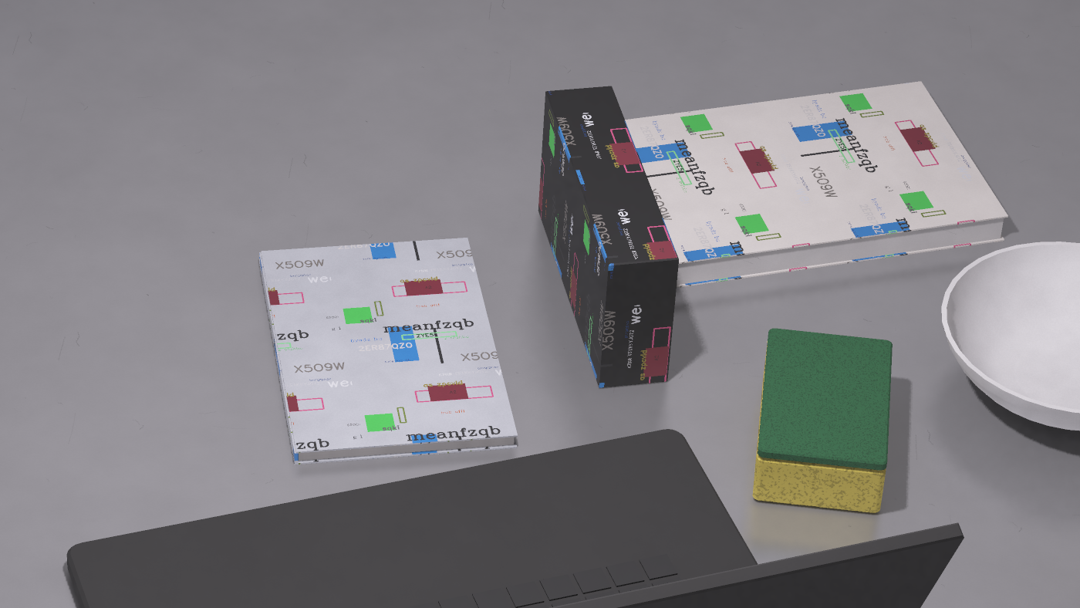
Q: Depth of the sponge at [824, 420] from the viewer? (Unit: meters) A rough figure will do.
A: 1.9 metres
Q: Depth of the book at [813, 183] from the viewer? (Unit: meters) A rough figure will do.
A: 2.1 metres
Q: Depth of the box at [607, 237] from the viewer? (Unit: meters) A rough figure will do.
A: 2.0 metres
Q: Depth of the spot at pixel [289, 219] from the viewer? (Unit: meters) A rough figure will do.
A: 2.1 metres
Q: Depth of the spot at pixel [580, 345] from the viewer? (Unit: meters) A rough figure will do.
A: 2.0 metres
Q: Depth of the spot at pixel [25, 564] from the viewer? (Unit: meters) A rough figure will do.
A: 1.8 metres
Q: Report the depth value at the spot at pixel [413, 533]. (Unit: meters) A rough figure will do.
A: 1.9 metres
